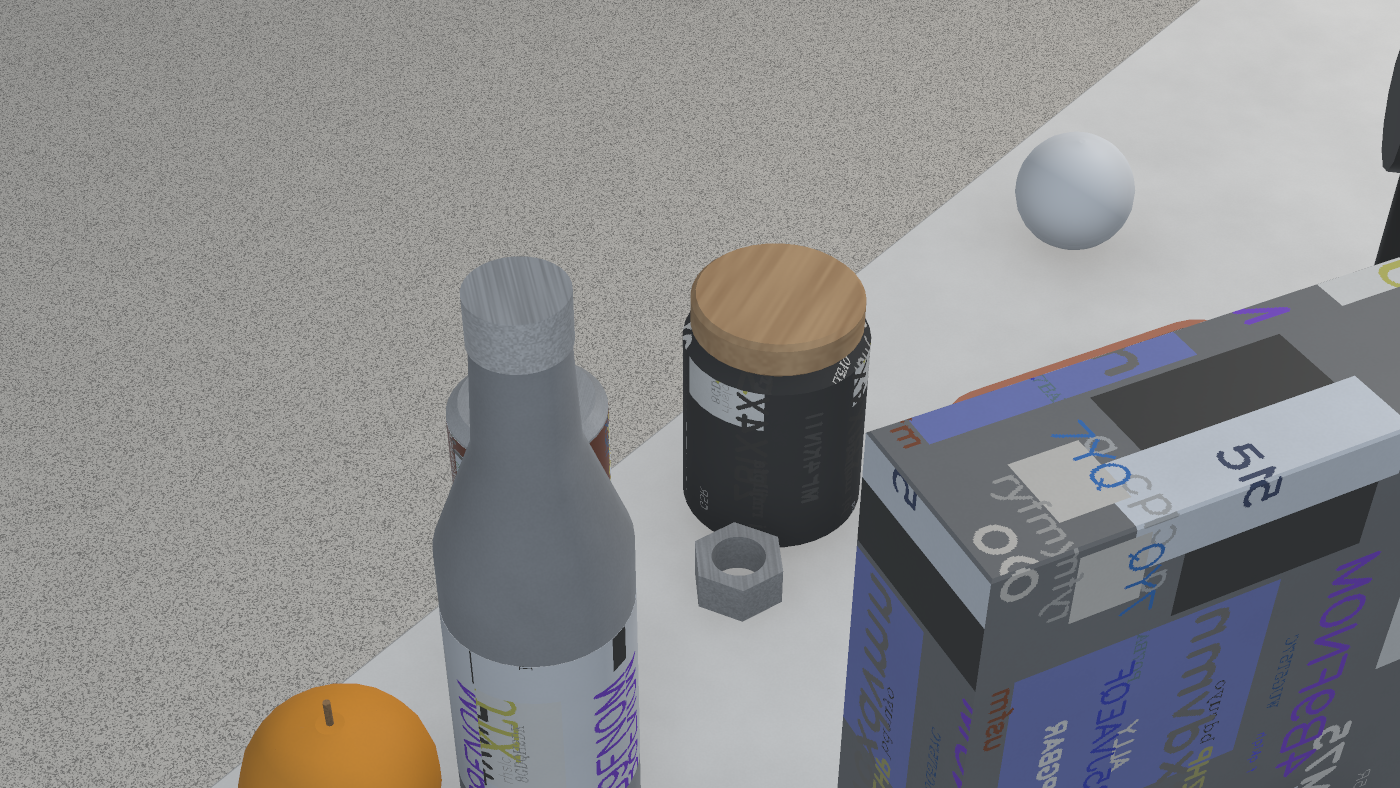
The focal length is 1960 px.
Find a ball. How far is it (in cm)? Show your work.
Position in the image: (1075, 190)
Opposite edges: (1015, 191), (1134, 191)
Span in the image = 1134 − 1015 = 119 px
Actual span ≈ 5.4 cm
Distance from the camera = focal length × actual span ÷ span in the image = 1960 × 5.4 ÷ 119 = 88.9 cm
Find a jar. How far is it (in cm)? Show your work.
Position in the image: (775, 392)
Opposite edges: (776, 243), (776, 535)
Span in the image = 535 − 243 = 292 px
Actual span ≈ 11.3 cm
Distance from the camera = focal length × actual span ÷ span in the image = 1960 × 11.3 ÷ 292 = 75.8 cm
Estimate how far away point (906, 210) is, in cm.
199.9
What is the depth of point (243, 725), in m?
1.482
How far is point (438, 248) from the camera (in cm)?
194.5
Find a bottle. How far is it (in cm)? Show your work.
Position in the image: (535, 556)
Opposite edges: (436, 526), (631, 520)
Span in the image = √((631 − 436)² + (526 − 520)²) = 195 px
Actual span ≈ 5.7 cm
Distance from the camera = focal length × actual span ÷ span in the image = 1960 × 5.7 ÷ 195 = 57.3 cm
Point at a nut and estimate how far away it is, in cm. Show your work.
Position in the image: (738, 554)
Opposite edges: (739, 524), (739, 619)
Span in the image = 619 − 524 = 95 px
Actual span ≈ 3.8 cm
Distance from the camera = focal length × actual span ÷ span in the image = 1960 × 3.8 ÷ 95 = 78.4 cm
